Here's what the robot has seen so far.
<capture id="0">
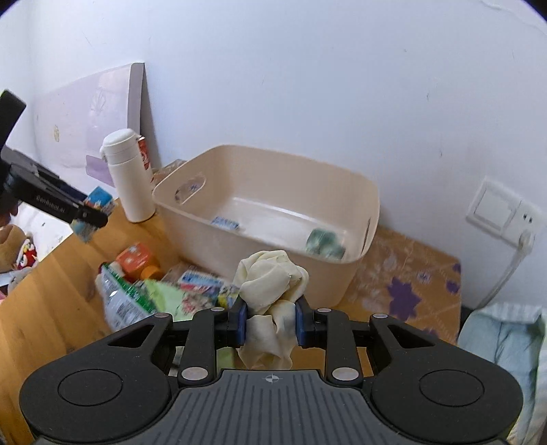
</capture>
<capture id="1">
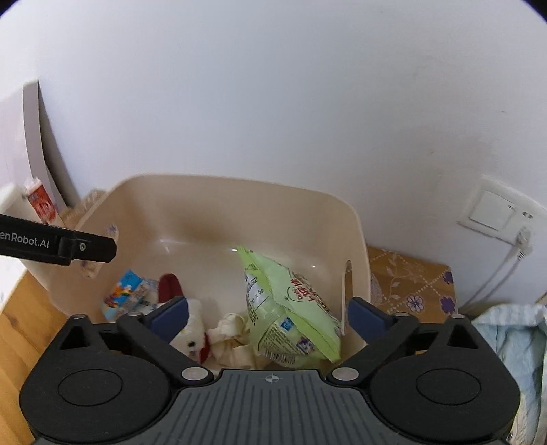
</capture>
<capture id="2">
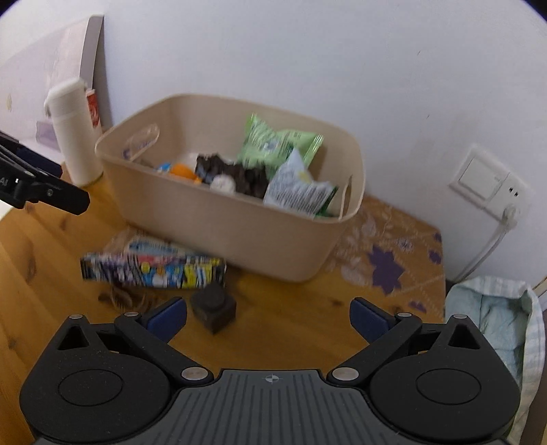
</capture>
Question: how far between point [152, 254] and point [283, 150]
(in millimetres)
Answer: around 195 mm

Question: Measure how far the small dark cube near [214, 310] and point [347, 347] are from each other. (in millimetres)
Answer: around 146 mm

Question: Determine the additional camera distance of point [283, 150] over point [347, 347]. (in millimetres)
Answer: around 52 mm

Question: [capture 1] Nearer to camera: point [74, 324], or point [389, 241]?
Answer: point [74, 324]

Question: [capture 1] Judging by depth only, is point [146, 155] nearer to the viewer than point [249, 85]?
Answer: no

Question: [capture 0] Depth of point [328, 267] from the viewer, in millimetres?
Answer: around 241 mm

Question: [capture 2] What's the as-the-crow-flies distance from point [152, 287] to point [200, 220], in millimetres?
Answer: around 97 mm

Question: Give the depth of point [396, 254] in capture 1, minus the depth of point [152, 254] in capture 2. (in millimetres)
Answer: 105 mm

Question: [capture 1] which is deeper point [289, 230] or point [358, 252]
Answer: point [289, 230]

